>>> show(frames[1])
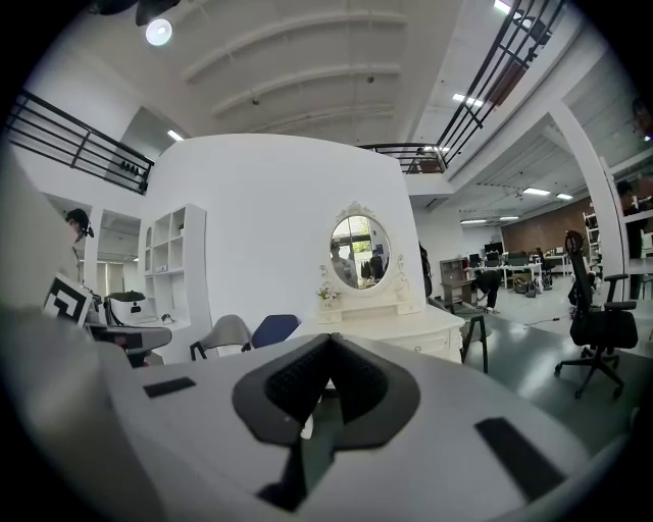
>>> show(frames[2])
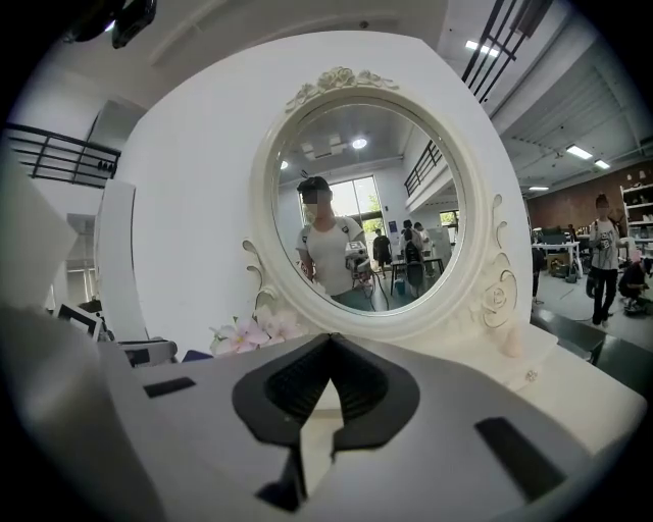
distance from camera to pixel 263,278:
341 mm.
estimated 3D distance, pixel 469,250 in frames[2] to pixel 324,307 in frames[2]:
329 mm.
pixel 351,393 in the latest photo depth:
77 mm.
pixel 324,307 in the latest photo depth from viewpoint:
313 mm.
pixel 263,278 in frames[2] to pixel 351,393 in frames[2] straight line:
316 mm.
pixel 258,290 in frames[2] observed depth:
347 mm.
